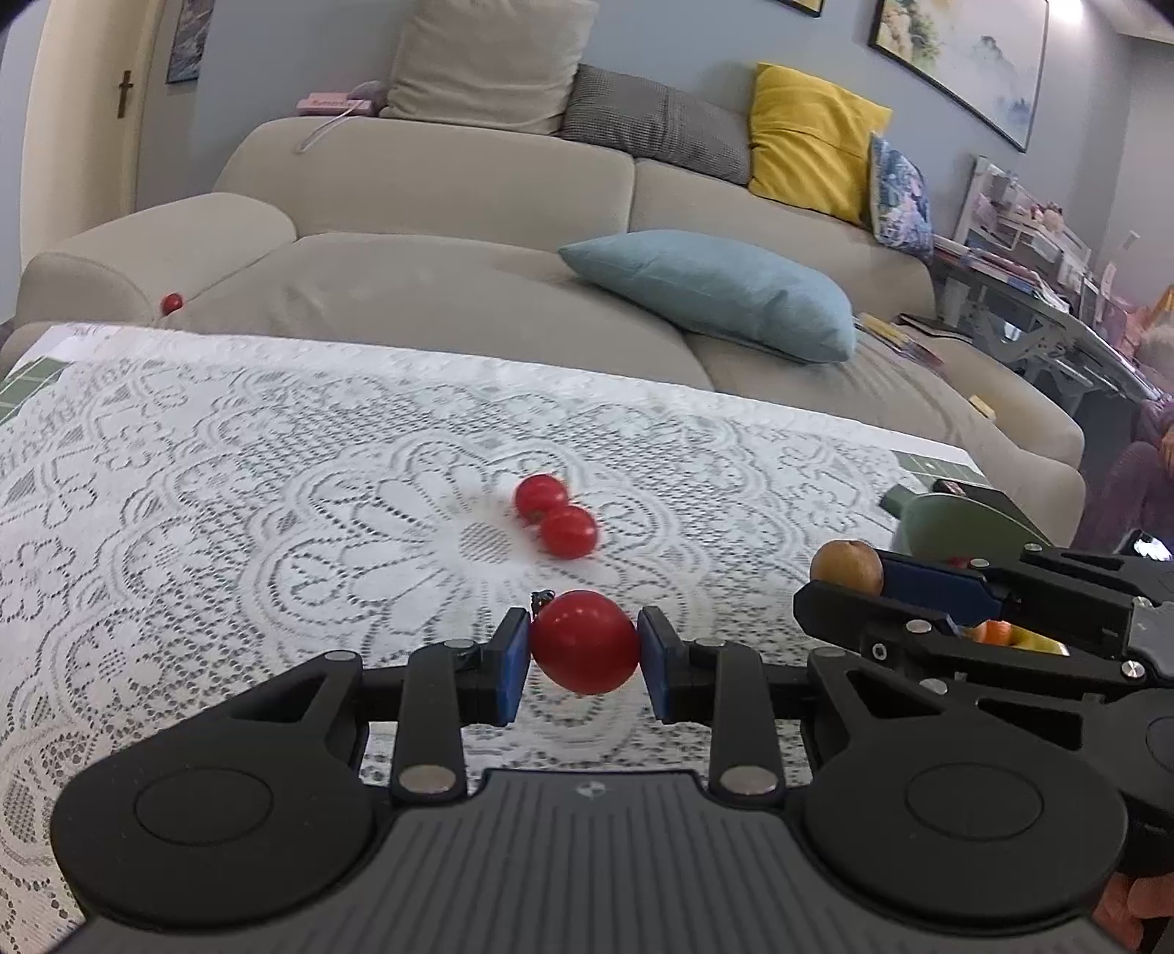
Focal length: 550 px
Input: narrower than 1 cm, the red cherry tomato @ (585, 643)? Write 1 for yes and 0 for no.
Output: 0
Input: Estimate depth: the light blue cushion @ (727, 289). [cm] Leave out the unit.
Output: 71.6
